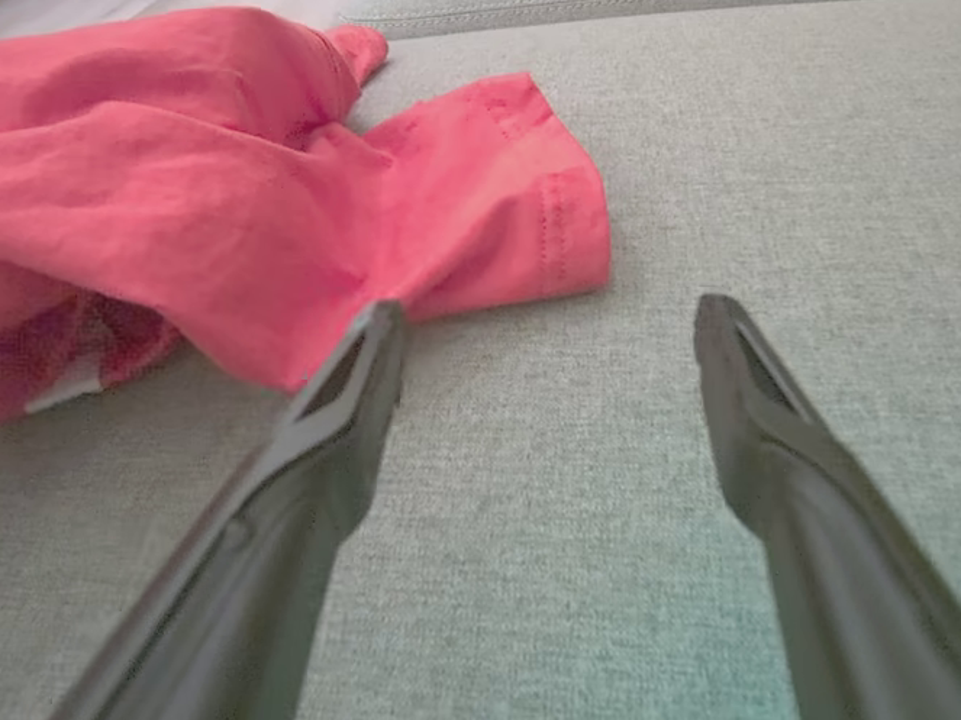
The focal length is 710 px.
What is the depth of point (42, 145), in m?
0.165
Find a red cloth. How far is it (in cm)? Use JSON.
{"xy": [105, 178], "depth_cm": 16.4}
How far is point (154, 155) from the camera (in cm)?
17.1
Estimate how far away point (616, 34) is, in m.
0.364
